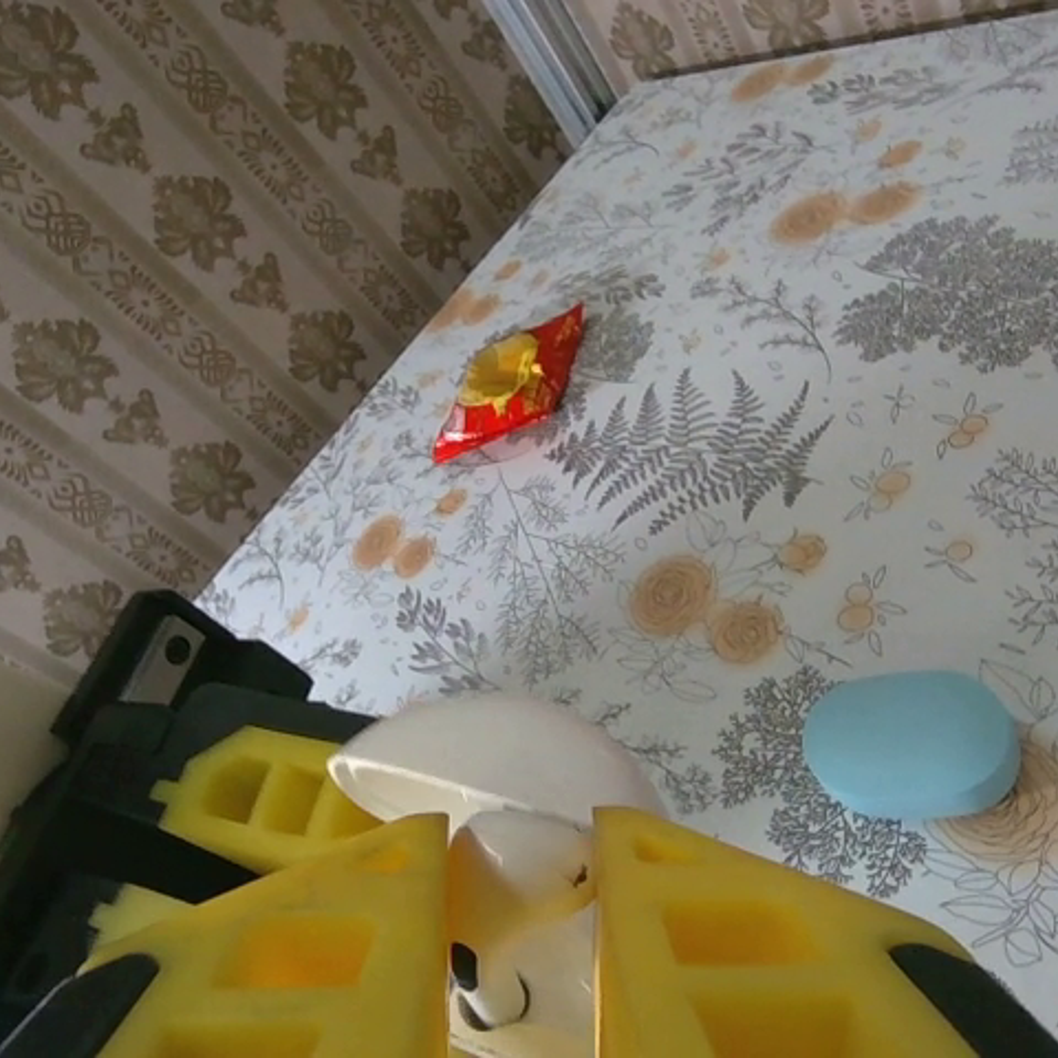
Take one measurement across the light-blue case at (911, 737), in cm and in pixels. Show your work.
True size ≈ 4.3 cm
Edge pixels: (911, 673), (911, 821)
Size in the image = 821 - 673 = 148 px
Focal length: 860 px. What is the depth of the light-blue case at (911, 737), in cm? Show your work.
Distance from the camera = focal length * true size / size in the image = 860 * 4.3 / 148 = 25.0 cm
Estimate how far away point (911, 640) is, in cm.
29.6
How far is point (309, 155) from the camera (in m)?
0.661
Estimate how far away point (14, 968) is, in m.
0.139
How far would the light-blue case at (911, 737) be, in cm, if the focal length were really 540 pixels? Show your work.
Distance from the camera = focal length * true size / size in the image = 540 * 4.3 / 148 = 15.7 cm
